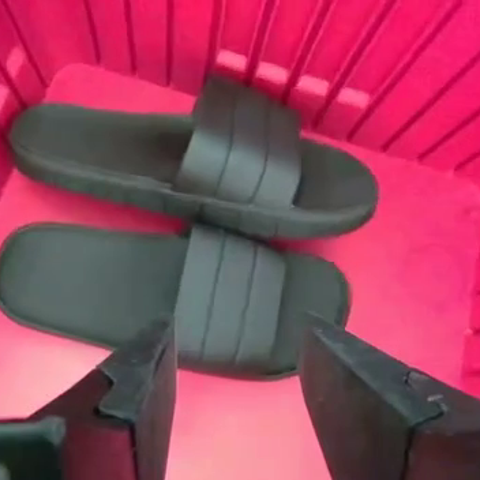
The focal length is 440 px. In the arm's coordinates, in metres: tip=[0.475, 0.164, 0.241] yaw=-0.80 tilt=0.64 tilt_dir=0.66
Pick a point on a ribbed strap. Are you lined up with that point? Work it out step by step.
Ribbed strap: pixel (227, 311)
Going straight down, the gripper lands at: (191, 361)
Offset right in the image ~ 0.022 m
Offset up in the image ~ 0.031 m
Image right, in the arm's axes = (cos(yaw), sin(yaw)) = (cos(-0.80), sin(-0.80)) = (0.697, -0.717)
Image up, in the arm's axes = (-sin(yaw), cos(yaw)) = (0.717, 0.697)
Move = offset right * image right + offset up * image up = 0.022 * (0.697, -0.717) + 0.031 * (0.717, 0.697) = (0.038, 0.006) m
New position = tip + move = (0.475, 0.164) + (0.038, 0.006) = (0.513, 0.170) m
Length of the move = sqrt(0.038**2 + 0.006**2) = 0.038 m
Lined up (within 0.02 m)? 0.038 >= 0.02, so no
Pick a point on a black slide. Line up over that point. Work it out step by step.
Black slide: pixel (221, 168)
Going straight down, the gripper lands at: (191, 361)
Offset right in the image ~ 0.017 m
Offset up in the image ~ 0.121 m
Image right, in the arm's axes = (cos(yaw), sin(yaw)) = (cos(-0.80), sin(-0.80)) = (0.697, -0.717)
Image up, in the arm's axes = (-sin(yaw), cos(yaw)) = (0.717, 0.697)
Move = offset right * image right + offset up * image up = 0.017 * (0.697, -0.717) + 0.121 * (0.717, 0.697) = (0.099, 0.072) m
New position = tip + move = (0.475, 0.164) + (0.099, 0.072) = (0.574, 0.236) m
Length of the move = sqrt(0.099**2 + 0.072**2) = 0.122 m
Already lined up (within 0.02 m)? 0.122 >= 0.02, so no
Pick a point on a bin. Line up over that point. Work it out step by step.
Bin: pixel (462, 90)
Going straight down, the gripper lands at: (191, 361)
Offset right in the image ~ 0.177 m
Offset up in the image ~ 0.171 m
Image right, in the arm's axes = (cos(yaw), sin(yaw)) = (cos(-0.80), sin(-0.80)) = (0.697, -0.717)
Image up, in the arm's axes = (-sin(yaw), cos(yaw)) = (0.717, 0.697)
Move = offset right * image right + offset up * image up = 0.177 * (0.697, -0.717) + 0.171 * (0.717, 0.697) = (0.246, -0.008) m
New position = tip + move = (0.475, 0.164) + (0.246, -0.008) = (0.721, 0.156) m
Length of the move = sqrt(0.246**2 + (-0.008)**2) = 0.246 m
Already lined up (within 0.02 m)? 0.246 >= 0.02, so no
